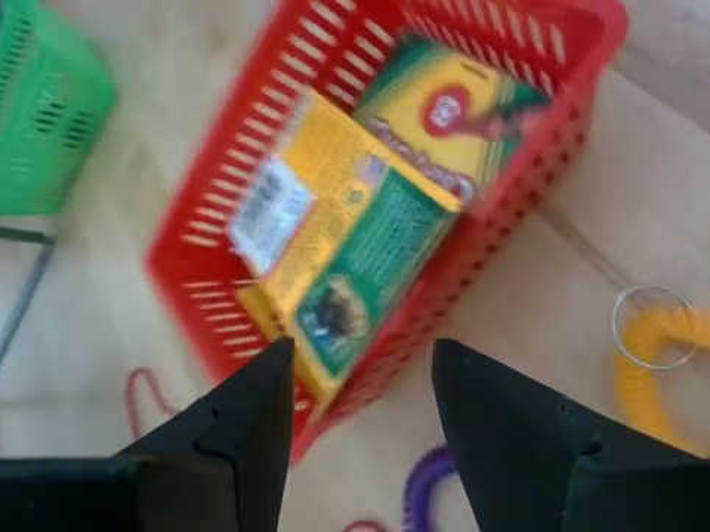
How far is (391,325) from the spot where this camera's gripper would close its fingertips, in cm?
2.9

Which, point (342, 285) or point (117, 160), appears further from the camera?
point (117, 160)

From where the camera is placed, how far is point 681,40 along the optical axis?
150 millimetres

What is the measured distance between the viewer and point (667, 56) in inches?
5.96

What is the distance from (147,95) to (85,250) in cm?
12.5

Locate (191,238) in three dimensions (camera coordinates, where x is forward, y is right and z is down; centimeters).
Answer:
(20.1, -7.0, -1.2)

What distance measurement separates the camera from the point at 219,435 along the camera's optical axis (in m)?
0.062

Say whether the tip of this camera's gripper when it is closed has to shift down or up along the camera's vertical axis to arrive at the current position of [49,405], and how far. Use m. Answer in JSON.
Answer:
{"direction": "down", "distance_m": 0.088}

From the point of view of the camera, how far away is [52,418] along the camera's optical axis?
1.143ft

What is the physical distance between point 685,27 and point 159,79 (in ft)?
0.953

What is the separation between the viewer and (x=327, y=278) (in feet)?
0.507

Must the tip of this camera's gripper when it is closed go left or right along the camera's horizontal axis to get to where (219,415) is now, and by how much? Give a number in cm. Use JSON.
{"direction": "left", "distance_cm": 2.2}

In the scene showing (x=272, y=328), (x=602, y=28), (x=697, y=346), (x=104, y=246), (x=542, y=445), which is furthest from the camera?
(x=104, y=246)

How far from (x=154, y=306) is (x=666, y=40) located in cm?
27.4

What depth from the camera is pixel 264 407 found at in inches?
2.83

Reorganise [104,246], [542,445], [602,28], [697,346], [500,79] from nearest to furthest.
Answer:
[542,445] → [602,28] → [697,346] → [500,79] → [104,246]

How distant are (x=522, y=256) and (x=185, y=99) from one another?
0.756 feet

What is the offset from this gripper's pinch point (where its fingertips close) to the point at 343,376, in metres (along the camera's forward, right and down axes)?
(0.033, -0.006, 0.013)

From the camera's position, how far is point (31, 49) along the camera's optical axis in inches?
14.62

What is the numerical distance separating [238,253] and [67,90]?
0.214 metres

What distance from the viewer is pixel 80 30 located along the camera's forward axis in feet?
1.299

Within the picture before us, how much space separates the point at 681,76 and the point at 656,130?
1.7 cm

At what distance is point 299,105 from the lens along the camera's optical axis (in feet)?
0.596

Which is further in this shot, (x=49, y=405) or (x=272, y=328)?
(x=49, y=405)

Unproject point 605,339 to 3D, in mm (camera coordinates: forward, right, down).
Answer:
(151, 76, 22)

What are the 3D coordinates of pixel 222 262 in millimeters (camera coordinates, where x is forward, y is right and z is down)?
(211, -59, -2)

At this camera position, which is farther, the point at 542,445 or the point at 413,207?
the point at 413,207
